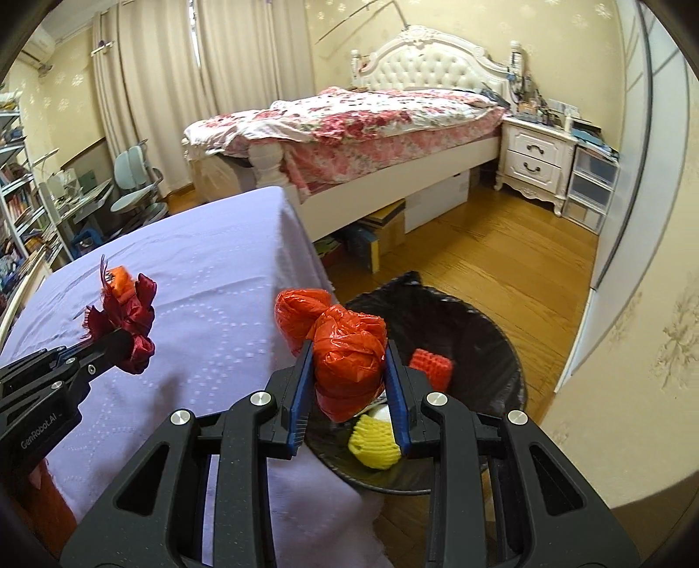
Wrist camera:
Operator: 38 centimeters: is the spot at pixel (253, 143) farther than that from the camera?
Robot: Yes
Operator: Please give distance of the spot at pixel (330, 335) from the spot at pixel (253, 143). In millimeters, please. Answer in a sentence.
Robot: The 3D distance between the spot at pixel (330, 335) and the spot at pixel (253, 143) comes to 649 millimeters.
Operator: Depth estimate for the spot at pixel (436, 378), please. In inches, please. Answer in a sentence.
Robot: From the viewpoint of this photo, the spot at pixel (436, 378) is 12.7 inches away.
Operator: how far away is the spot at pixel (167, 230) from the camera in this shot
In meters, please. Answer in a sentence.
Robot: Seen from the camera, the spot at pixel (167, 230) lies at a depth of 0.366 meters.
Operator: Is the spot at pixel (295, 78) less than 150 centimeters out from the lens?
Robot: No
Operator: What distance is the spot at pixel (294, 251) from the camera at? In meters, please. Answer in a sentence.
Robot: Along the camera's viewing axis, the spot at pixel (294, 251) is 0.355 meters out.
